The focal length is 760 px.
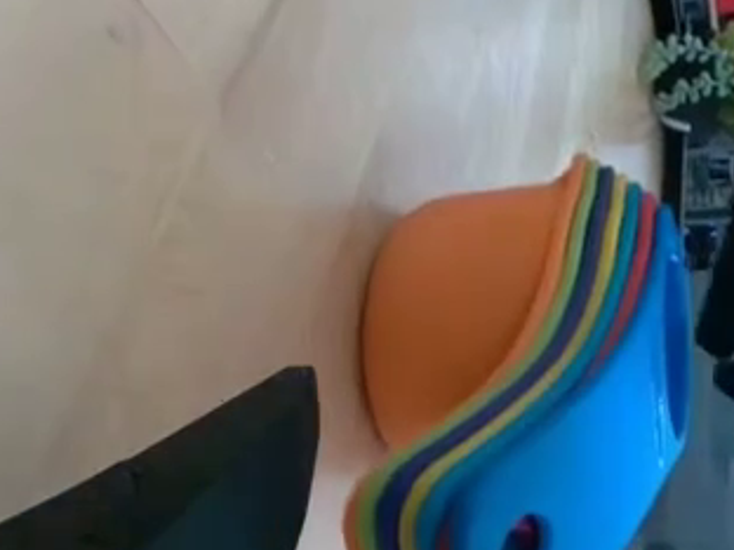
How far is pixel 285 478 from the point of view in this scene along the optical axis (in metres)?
0.094

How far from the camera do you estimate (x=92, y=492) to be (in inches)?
2.83

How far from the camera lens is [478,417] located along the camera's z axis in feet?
0.402

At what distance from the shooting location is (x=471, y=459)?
11.5 centimetres

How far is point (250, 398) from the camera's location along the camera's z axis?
3.73 inches

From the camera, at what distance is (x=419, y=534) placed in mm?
112

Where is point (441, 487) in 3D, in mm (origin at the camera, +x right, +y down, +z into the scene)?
(11, 31, 112)

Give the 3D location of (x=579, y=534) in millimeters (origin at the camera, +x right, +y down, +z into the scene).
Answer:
(38, 46, 132)

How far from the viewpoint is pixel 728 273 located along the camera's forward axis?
0.545 feet

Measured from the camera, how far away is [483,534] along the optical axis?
0.370ft

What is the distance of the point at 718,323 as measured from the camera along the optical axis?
0.169m
